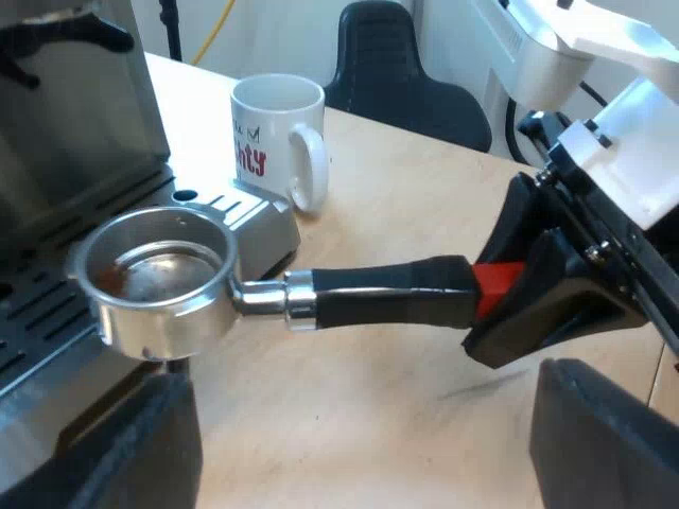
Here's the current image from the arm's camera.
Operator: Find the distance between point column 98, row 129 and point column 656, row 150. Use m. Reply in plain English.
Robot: Somewhere around 0.38 m.
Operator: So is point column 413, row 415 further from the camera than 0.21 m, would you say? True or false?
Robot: True
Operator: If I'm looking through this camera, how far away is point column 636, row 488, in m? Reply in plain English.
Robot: Looks like 0.08 m.
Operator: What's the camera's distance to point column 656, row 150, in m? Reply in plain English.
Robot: Roughly 0.22 m from the viewpoint.
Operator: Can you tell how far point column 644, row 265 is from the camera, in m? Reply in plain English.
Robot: Looks like 0.22 m.
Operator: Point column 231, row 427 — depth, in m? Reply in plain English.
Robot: 0.39 m or so.
